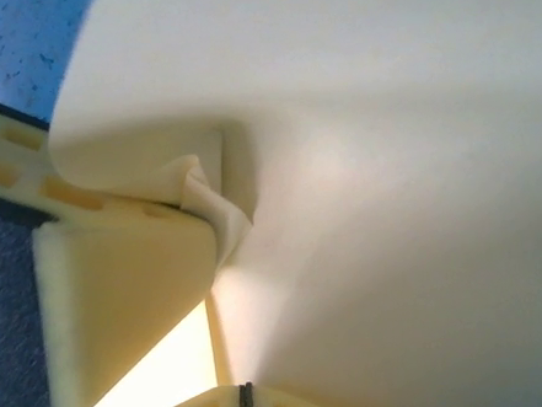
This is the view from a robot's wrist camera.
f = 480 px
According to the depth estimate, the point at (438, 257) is 3.2 inches from the camera.
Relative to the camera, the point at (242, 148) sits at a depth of 3.9 inches.
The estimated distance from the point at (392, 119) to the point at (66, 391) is 2.7 inches.
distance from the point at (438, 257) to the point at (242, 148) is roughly 1.7 inches
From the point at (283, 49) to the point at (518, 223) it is 2.0 inches.
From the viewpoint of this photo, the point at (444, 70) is 3.2 inches away.
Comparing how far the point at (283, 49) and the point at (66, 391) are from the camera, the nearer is the point at (66, 391).
